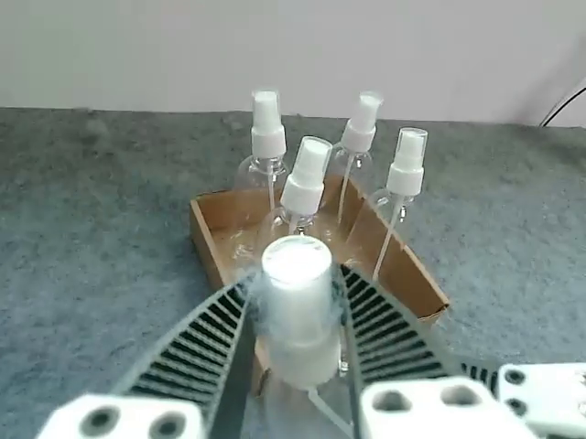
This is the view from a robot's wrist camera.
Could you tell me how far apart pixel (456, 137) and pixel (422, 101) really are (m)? ~0.082m.
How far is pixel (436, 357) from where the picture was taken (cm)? ~8.7cm.
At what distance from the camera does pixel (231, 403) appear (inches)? ~3.6in.
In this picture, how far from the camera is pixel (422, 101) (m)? ~0.666m.
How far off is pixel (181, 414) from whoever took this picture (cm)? ~7.2cm.
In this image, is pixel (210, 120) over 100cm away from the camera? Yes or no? No.
